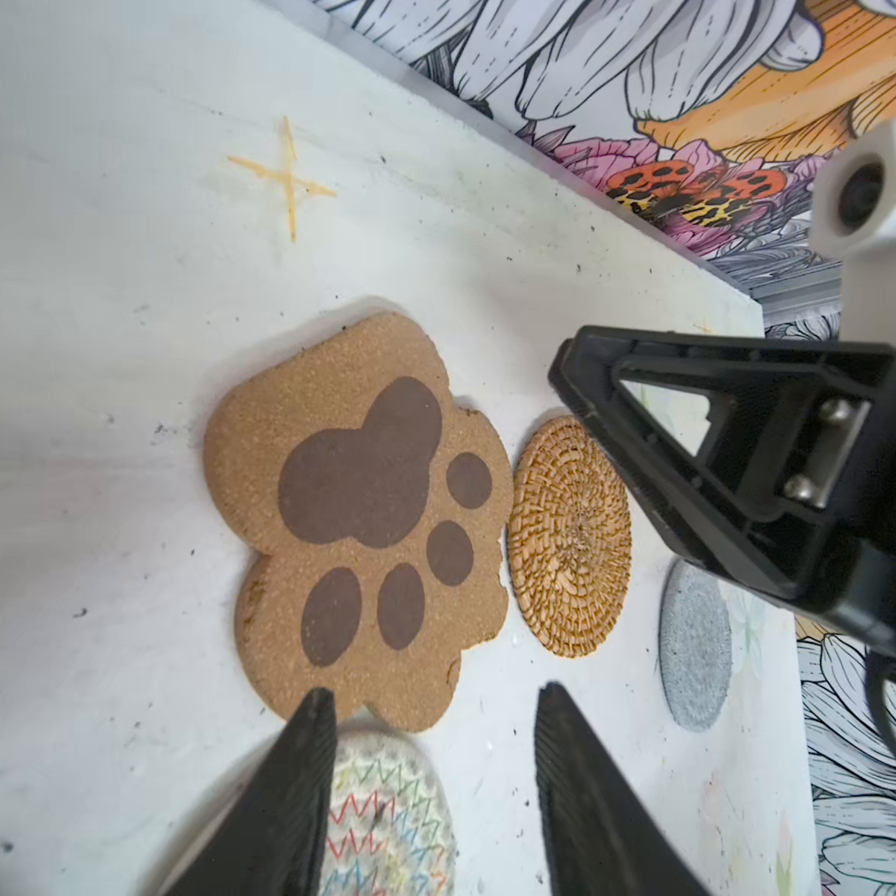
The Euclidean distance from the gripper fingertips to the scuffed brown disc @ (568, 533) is 15.6 cm.
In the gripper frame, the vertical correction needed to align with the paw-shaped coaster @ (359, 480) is 0.5 cm up.
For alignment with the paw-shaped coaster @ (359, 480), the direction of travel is left.
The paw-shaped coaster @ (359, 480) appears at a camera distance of 15.7 cm.
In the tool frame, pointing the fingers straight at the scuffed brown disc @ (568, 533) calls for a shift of 6.4 cm right and 5.8 cm down.
